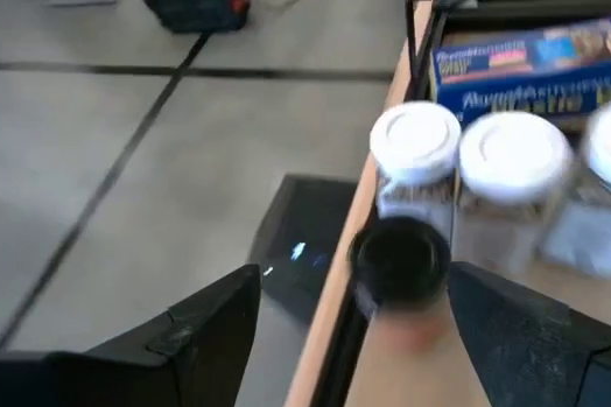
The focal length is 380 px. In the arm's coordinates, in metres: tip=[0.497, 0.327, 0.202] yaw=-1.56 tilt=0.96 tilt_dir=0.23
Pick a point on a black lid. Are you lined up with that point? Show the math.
Black lid: pixel (401, 255)
Going straight down, the gripper lands at: (413, 372)
Offset right in the image ≈ 0.009 m (as if seen from straight overhead; perspective puts the point's pixel left of the landing spot)
Offset up in the image ≈ 0.030 m
Image right, in the arm's axes = (cos(yaw), sin(yaw)) = (cos(-1.56), sin(-1.56)) = (0.011, -1.000)
Image up, in the arm's axes = (-sin(yaw), cos(yaw)) = (1.000, 0.011)
Move = offset right × image right + offset up × image up = 0.009 × (0.011, -1.000) + 0.030 × (1.000, 0.011) = (0.030, -0.009) m
Target = tip + move = (0.497, 0.327) + (0.030, -0.009) = (0.527, 0.318) m
Length of the move = √(0.030² + (-0.009)²) = 0.031 m
Lined up (within 0.02 m)? 0.031 ≥ 0.02, so no
